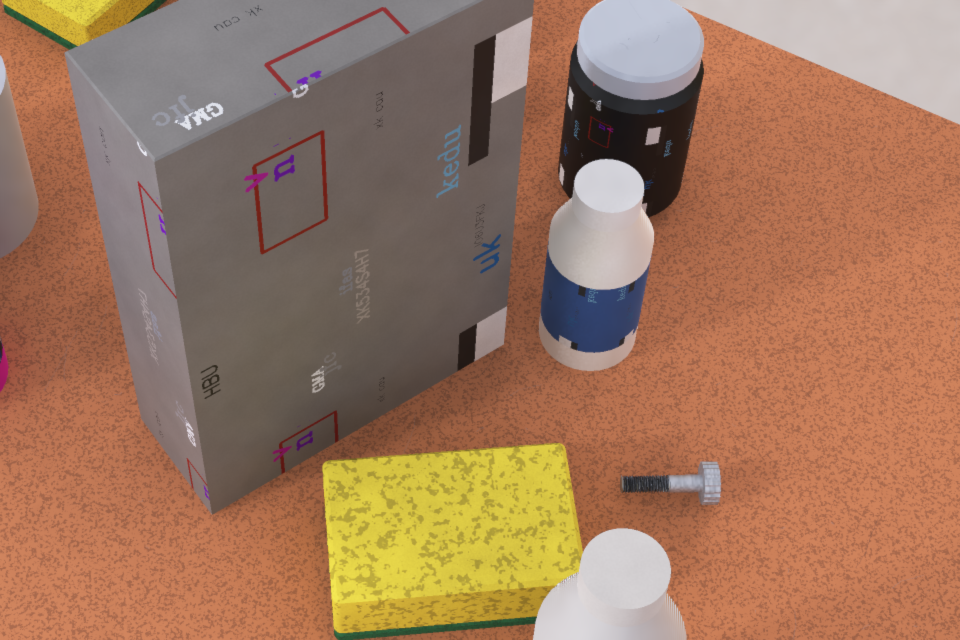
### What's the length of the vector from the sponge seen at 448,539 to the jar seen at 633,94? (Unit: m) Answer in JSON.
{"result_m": 0.223}

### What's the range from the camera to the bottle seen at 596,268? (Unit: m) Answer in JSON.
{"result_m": 0.771}

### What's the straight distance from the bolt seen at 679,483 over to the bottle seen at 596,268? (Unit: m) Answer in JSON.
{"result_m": 0.102}

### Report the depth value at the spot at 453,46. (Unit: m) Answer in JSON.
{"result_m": 0.648}

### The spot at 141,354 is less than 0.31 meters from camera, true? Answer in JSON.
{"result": false}

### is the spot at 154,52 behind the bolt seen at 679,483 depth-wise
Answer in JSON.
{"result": false}

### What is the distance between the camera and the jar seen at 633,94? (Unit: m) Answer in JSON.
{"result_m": 0.809}

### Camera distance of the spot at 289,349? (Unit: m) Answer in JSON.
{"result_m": 0.722}

